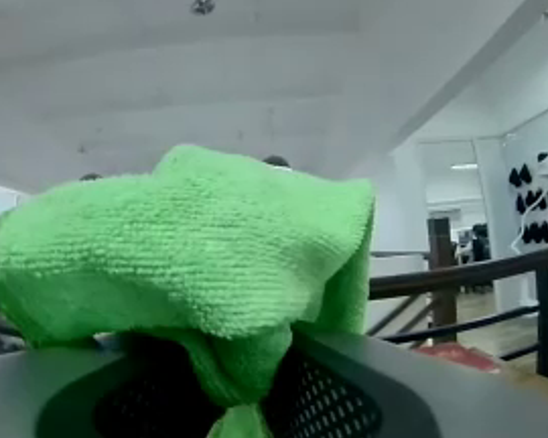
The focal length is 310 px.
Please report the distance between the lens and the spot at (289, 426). 10 centimetres
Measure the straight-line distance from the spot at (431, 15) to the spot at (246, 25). 193 centimetres
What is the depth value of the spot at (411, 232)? 339 centimetres
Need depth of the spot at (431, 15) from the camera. 180 centimetres
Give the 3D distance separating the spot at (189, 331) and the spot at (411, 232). 367 centimetres
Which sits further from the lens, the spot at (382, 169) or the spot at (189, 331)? The spot at (382, 169)
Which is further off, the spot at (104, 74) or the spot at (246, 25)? The spot at (104, 74)
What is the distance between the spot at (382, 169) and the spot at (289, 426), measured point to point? 402 centimetres
